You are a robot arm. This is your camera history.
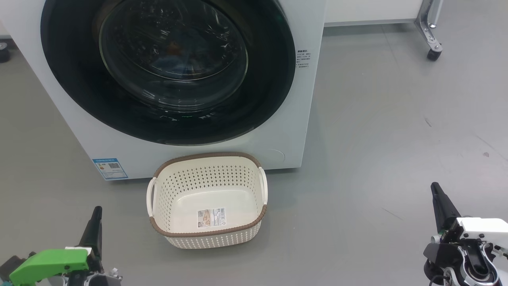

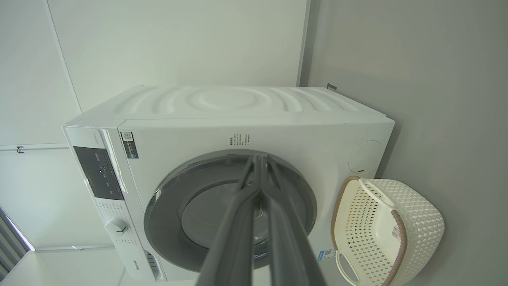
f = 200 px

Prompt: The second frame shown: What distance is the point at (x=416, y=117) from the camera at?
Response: 48.5 centimeters

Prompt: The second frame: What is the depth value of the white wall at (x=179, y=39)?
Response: 85.0 centimeters

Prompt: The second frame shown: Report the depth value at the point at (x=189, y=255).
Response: 51.3 centimeters

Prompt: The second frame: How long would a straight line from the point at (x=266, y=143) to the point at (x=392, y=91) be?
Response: 41.0 centimeters

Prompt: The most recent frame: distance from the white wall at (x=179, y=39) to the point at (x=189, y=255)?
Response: 83.7 centimeters

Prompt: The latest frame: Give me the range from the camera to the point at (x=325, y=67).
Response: 92.9 centimeters

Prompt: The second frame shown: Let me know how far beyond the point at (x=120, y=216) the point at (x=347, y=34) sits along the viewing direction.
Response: 28.6 centimeters

